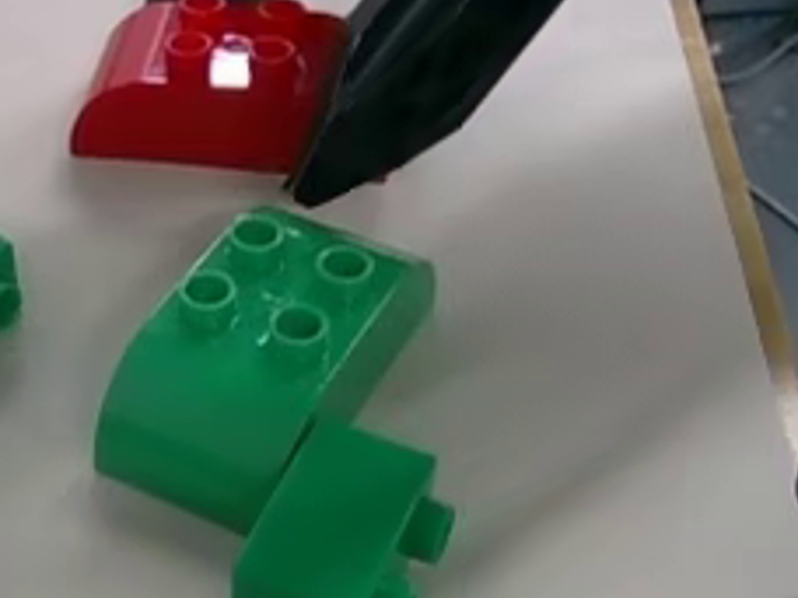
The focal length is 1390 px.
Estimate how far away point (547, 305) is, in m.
0.24
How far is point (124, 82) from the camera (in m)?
0.26
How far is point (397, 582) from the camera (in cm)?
19.1
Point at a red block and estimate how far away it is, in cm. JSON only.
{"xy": [211, 82], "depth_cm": 25.6}
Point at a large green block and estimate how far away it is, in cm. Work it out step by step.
Position in the image: (281, 330)
Opposite edges: (154, 494), (350, 234)
Apparent size = √((350 − 154)² + (494 − 234)²) = 326 px
Physical size ≈ 5.4 cm
Depth = focal length × physical size / apparent size = 1390 × 5.4 / 326 = 23.0 cm
